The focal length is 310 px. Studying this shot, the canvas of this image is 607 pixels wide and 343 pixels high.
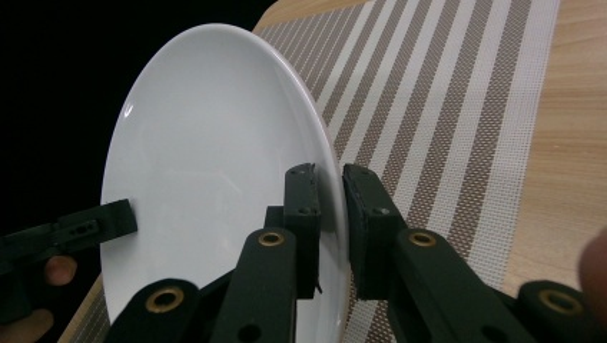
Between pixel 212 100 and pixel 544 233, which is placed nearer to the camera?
pixel 544 233

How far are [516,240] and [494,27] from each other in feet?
0.474

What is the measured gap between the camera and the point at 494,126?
169 millimetres

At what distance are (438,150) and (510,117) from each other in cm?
4.0

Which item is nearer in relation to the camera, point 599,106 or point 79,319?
point 599,106

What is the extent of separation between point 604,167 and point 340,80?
176 millimetres

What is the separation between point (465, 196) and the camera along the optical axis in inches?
6.23

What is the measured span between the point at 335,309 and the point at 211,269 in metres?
0.093

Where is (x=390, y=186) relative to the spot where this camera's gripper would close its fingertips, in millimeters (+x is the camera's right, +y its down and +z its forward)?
(43, 2, 72)

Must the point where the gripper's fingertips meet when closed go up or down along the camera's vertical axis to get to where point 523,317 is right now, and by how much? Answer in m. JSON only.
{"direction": "down", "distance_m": 0.020}

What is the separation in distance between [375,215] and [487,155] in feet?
0.408

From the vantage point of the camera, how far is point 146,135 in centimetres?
19.7

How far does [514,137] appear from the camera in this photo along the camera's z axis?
16.0 centimetres

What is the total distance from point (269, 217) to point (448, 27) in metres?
0.215

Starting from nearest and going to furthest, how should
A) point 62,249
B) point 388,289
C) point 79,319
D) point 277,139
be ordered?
point 388,289 < point 277,139 < point 62,249 < point 79,319

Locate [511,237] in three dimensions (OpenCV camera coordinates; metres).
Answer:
(0.094, 0.030, 0.139)

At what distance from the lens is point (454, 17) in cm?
22.6

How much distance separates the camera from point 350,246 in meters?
0.084

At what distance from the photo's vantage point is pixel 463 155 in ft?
0.558

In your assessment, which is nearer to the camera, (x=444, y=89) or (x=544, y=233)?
(x=544, y=233)

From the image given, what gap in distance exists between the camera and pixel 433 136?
7.32 inches

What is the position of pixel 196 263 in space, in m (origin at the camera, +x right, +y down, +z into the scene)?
(-0.056, 0.049, 0.165)

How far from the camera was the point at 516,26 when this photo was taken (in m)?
0.194

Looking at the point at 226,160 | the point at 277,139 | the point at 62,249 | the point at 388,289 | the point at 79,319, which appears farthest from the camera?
the point at 79,319

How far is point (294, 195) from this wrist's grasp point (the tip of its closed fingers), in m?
0.034

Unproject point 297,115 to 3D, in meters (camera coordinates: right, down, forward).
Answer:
(-0.002, -0.020, 0.113)

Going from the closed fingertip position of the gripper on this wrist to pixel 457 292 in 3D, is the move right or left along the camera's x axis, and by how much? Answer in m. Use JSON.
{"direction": "right", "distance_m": 0.018}
